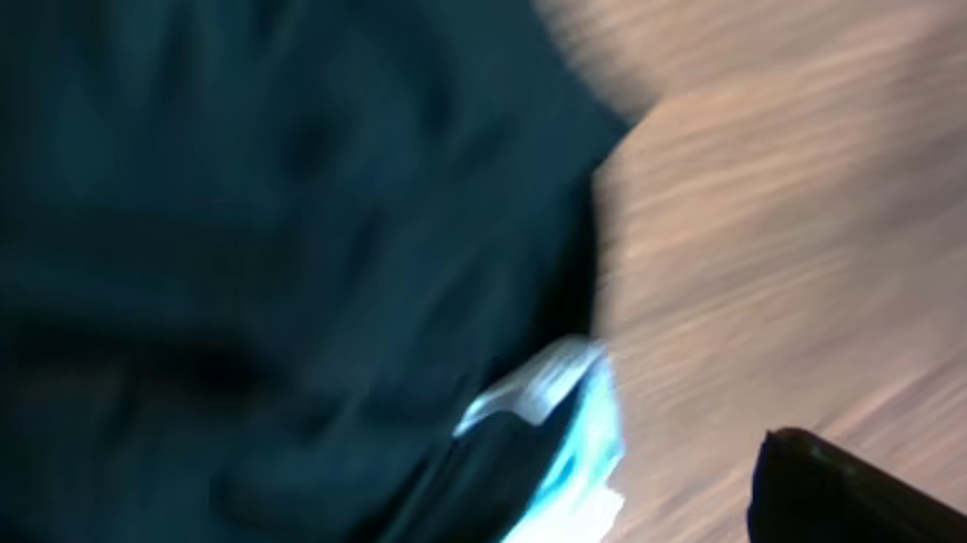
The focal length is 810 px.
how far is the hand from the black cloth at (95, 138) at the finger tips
149 mm
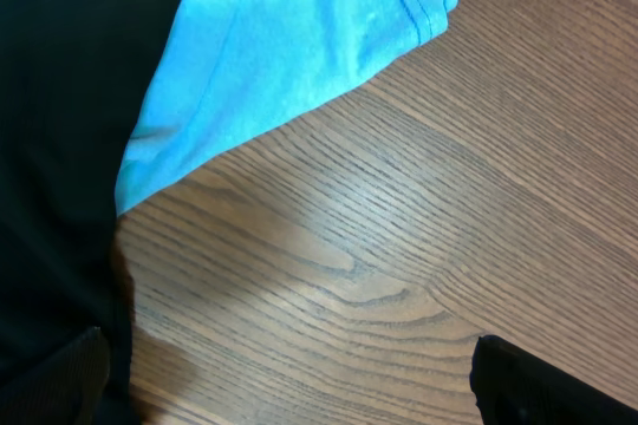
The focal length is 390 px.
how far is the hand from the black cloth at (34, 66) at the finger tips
183 mm
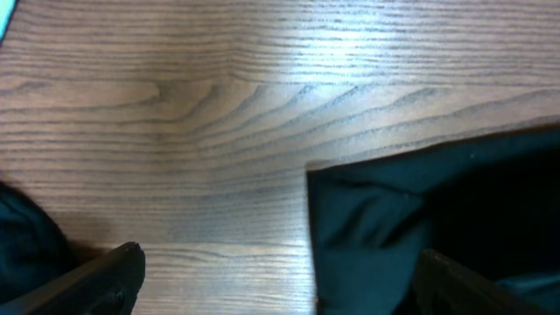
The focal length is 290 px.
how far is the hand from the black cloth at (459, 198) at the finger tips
188 mm
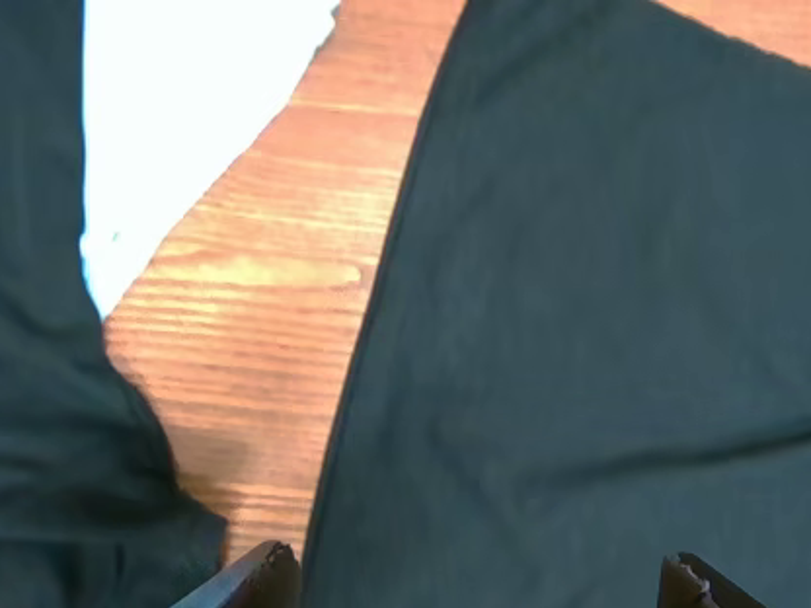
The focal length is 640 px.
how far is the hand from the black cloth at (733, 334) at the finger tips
312 mm
